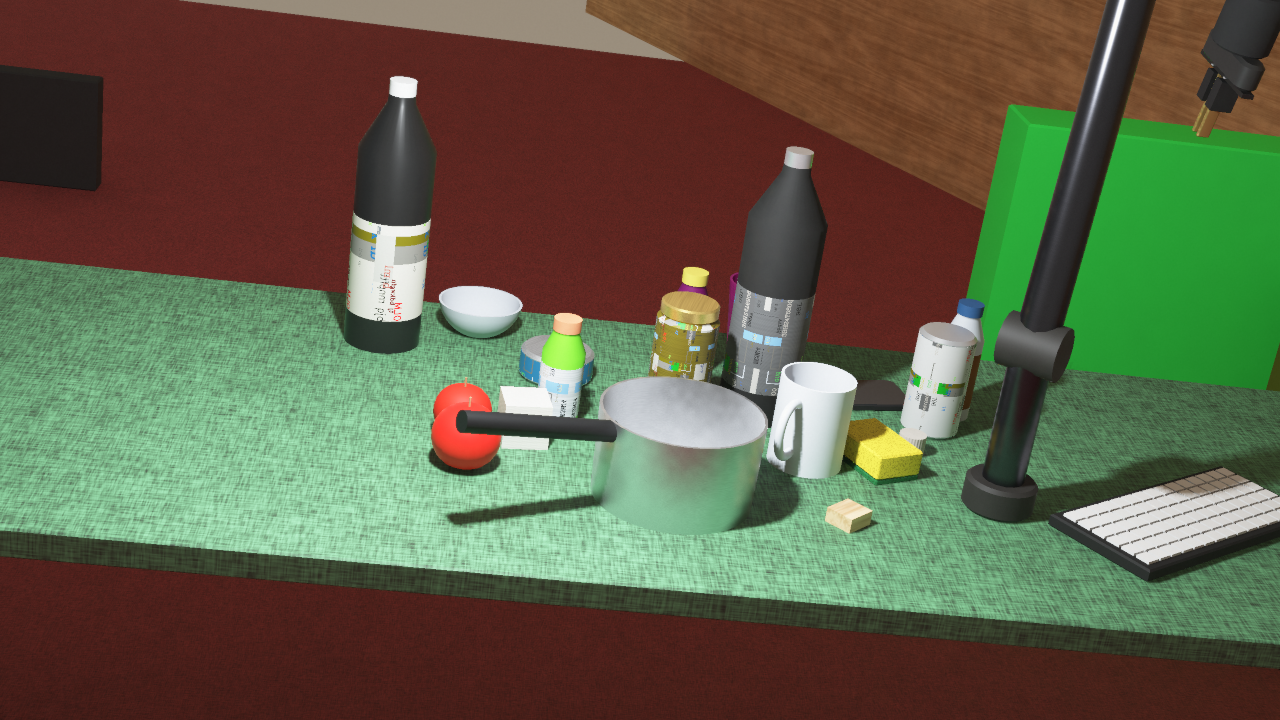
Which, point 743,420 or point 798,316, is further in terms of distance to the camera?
point 798,316

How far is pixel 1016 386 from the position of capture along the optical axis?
1.817m

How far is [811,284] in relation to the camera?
6.390 feet

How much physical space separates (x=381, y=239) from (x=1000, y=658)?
4.490 feet

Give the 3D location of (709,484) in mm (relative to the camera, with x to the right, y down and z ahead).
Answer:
(67, 120, 1717)

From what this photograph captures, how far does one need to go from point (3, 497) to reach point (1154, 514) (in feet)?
3.798

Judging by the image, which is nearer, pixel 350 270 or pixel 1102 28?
pixel 1102 28

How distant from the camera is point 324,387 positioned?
1.938 m

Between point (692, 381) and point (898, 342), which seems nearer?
point (692, 381)

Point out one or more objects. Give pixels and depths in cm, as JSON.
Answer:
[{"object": "bottle", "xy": [563, 365], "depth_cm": 188.2}, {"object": "pot", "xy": [652, 467], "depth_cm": 171.0}]

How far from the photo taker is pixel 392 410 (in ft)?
6.257

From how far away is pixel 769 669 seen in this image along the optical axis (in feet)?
8.951

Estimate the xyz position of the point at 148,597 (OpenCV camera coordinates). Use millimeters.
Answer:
(-740, 358, 2677)

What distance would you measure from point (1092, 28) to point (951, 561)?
3.355 metres

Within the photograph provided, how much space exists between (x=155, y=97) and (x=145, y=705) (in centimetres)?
306.5

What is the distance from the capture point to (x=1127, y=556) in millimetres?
1792

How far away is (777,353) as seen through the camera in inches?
77.26

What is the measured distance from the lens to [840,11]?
570.4 centimetres
